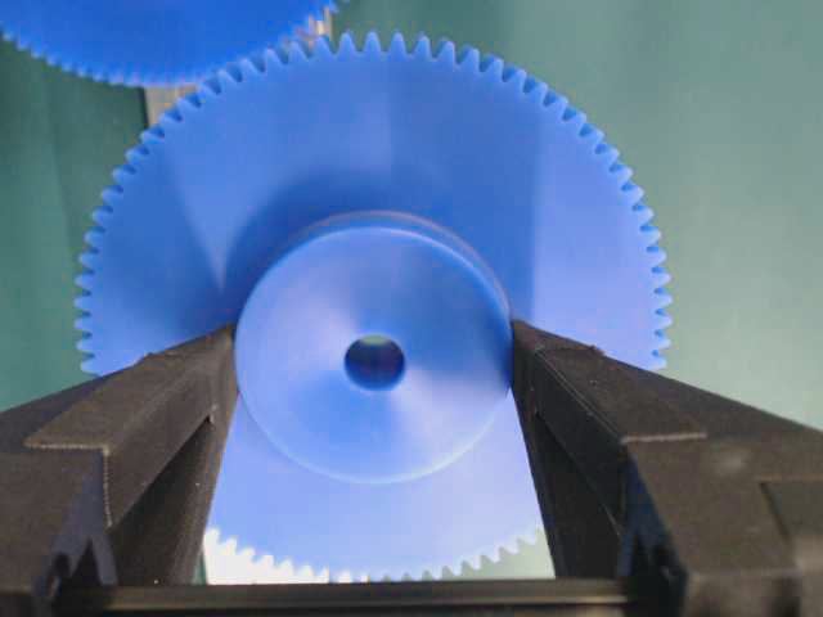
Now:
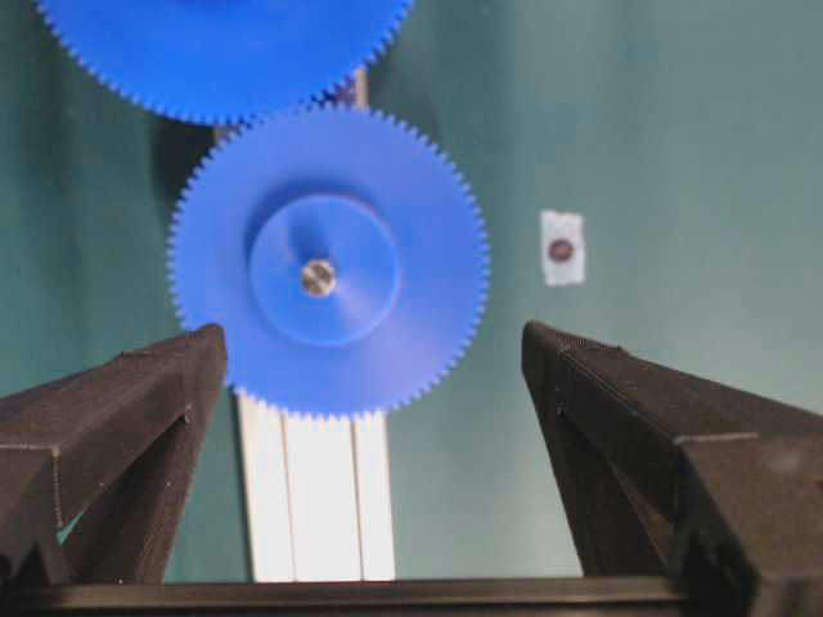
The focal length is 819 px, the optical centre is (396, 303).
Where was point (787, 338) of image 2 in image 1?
[812, 328]
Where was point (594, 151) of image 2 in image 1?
[598, 108]
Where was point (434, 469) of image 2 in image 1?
hidden
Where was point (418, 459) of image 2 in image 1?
hidden
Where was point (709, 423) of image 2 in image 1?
on the gripper
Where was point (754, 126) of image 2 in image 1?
[789, 80]
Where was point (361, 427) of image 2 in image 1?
hidden
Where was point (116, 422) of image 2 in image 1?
on the gripper
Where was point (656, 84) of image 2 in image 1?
[674, 27]
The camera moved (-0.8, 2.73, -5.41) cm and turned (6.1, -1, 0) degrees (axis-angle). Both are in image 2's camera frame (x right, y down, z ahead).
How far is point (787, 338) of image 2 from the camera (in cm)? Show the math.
Same point in image 1: (812, 328)
Lens distortion: small
With the camera's turn undone = (812, 328) rotated by (-6.1, 1, 0) degrees = (834, 417)
Disparity in y = 417 − 338 = 79 px
Pixels from centre = 417 − 303 = 114 px
Depth = (focal length × move down − pixels from centre × move ahead) / disparity = (819 × 2.73 − 114 × (-5.41)) / 79 = (2235.87 − (-616.74)) / 79 = 2852.61 / 79 = 36.1 cm
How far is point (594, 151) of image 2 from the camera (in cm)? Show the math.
Same point in image 1: (598, 108)
Lens distortion: small
With the camera's turn undone = (598, 108) rotated by (-6.1, 1, 0) degrees = (609, 198)
Disparity in y = 198 − 151 = 47 px
Pixels from centre = 198 − 303 = -105 px
Depth = (focal length × move down − pixels from centre × move ahead) / disparity = (819 × 2.73 − (-105) × (-5.41)) / 47 = (2235.87 − 568.05) / 47 = 1667.82 / 47 = 35.5 cm
